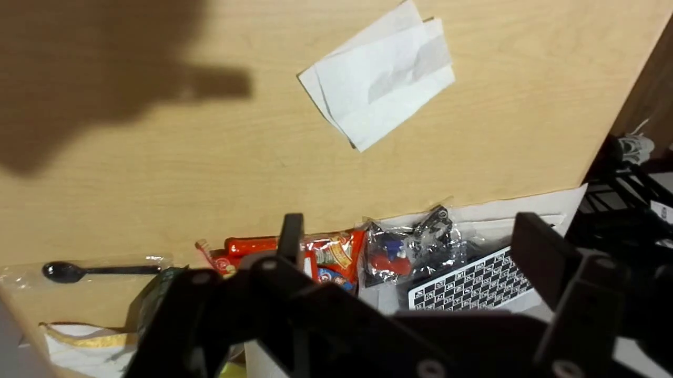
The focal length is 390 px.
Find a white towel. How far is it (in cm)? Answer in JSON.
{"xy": [378, 79], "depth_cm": 45.7}
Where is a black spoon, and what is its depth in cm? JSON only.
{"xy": [105, 270], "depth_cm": 52.3}
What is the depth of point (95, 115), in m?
0.403
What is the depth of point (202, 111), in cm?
42.8
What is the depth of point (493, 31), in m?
0.459
